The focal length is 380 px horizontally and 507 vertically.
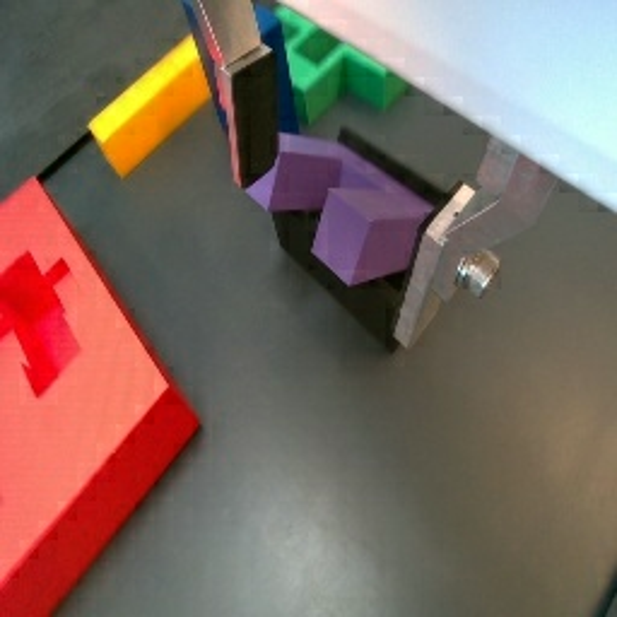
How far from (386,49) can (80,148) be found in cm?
46.4

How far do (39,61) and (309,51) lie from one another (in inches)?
11.60

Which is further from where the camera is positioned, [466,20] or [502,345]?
[502,345]

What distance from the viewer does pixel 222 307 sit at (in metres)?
0.305

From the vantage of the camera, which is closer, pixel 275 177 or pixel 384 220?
pixel 384 220

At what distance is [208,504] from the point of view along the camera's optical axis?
24.3cm

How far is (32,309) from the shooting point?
31.5cm

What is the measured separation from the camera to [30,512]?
205mm

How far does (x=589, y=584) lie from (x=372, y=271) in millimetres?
165

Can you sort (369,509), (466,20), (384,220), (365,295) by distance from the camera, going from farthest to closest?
1. (365,295)
2. (369,509)
3. (384,220)
4. (466,20)

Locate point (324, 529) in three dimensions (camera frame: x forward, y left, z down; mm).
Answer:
(225, -14, 98)

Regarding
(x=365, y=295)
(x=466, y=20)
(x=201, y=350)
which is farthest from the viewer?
(x=201, y=350)

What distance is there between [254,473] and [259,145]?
16.0 cm

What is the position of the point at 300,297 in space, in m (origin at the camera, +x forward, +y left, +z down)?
(0.296, 0.001, -0.008)

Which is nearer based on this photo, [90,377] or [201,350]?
[90,377]

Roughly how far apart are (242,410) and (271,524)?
62 mm

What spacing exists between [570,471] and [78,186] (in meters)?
0.471

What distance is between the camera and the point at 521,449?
22.4 cm

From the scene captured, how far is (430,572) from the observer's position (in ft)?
0.678

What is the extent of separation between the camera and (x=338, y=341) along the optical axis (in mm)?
275

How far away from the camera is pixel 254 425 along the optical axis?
26.0cm

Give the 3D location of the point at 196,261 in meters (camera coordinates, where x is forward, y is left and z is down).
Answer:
(0.330, 0.092, -0.033)

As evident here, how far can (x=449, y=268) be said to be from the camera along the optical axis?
0.102 meters
